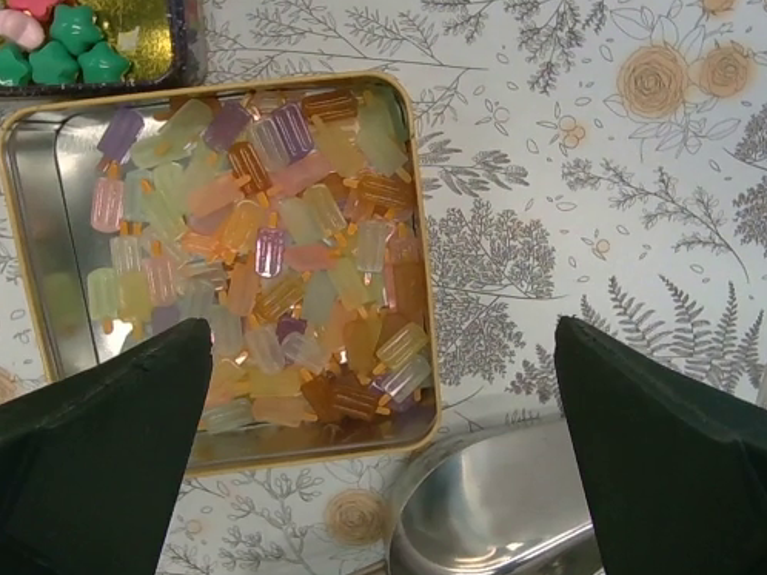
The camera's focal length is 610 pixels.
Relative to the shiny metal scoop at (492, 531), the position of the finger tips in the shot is higher.
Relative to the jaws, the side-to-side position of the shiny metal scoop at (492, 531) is 6.5 centimeters right.
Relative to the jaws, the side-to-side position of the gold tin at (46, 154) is 17.2 centimeters left.
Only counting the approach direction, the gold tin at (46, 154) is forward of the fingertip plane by 15.2 centimeters.
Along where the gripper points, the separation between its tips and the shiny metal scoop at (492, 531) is 2.7 centimeters.
